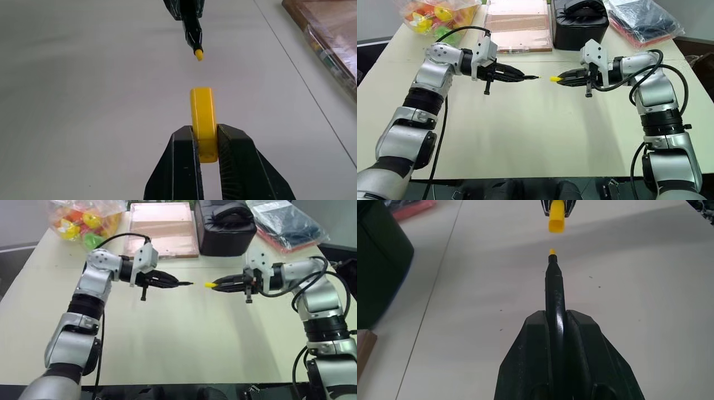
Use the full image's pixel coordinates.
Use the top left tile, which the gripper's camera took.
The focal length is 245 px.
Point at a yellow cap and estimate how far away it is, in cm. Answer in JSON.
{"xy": [203, 117], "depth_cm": 9.8}
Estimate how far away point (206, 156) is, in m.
0.096
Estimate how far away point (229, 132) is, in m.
0.085
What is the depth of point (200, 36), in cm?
16.9
